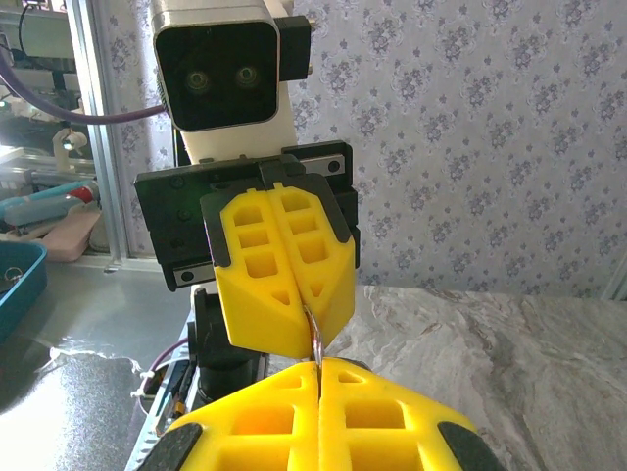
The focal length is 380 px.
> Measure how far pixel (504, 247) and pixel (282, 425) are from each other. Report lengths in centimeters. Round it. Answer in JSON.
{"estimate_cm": 79}
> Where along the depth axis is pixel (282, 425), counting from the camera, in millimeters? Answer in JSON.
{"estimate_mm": 72}
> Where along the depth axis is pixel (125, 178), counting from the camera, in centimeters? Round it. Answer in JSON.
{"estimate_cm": 68}
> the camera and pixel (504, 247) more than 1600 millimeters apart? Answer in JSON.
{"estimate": false}
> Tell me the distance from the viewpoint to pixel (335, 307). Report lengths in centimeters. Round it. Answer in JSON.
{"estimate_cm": 13}
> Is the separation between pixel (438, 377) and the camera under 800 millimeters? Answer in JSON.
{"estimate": true}
